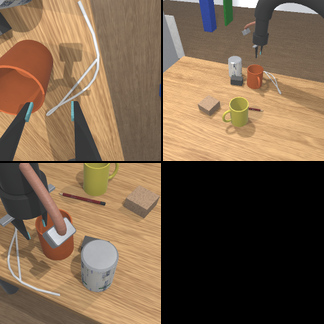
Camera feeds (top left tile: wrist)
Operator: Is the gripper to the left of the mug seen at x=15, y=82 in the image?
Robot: no
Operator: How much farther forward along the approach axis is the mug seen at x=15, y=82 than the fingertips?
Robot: That'd be 103 millimeters.
